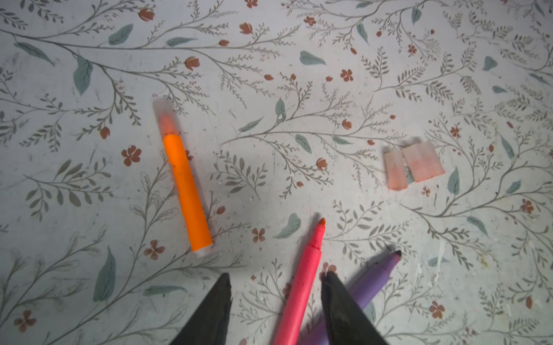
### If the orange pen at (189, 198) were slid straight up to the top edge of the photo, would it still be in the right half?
No.

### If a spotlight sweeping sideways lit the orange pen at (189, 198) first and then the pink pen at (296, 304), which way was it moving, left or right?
Right.

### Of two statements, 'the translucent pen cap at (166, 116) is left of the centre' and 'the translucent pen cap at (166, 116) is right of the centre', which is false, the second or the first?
The second.

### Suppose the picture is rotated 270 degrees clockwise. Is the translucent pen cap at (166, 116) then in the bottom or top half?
Bottom.

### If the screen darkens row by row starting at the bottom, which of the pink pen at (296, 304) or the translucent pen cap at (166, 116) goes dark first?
The pink pen.

